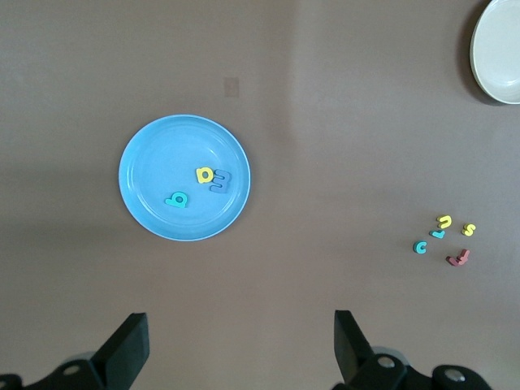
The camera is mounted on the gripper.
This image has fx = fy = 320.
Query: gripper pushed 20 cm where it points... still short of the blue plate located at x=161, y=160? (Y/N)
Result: Y
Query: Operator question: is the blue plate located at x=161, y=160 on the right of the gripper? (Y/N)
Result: N
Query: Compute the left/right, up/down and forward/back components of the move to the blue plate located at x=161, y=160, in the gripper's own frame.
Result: 14.9 cm to the left, 9.3 cm up, 33.7 cm forward
